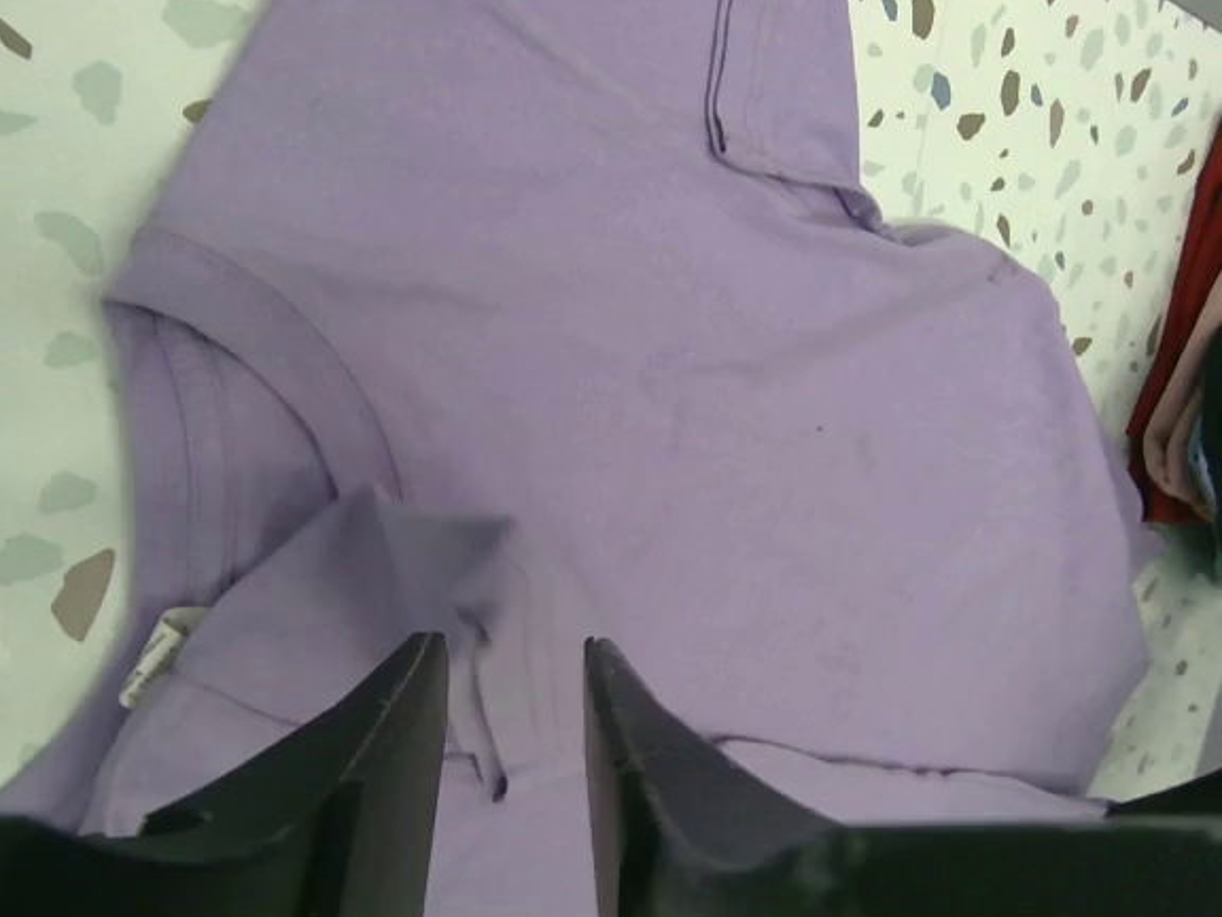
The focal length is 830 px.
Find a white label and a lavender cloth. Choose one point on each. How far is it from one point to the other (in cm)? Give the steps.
White label: pixel (177, 623), depth ≈ 24.4 cm
Lavender cloth: pixel (531, 336), depth ≈ 28.3 cm
Difference across the image ≈ 14.0 cm
Depth difference = 28.3 - 24.4 = 3.9 cm
Total distance = √(difference across the image² + depth difference²) = √(14.0² + 3.9²) = 14.5 cm
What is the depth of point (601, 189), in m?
0.283
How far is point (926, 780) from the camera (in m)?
0.477
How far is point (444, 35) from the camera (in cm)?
24.5
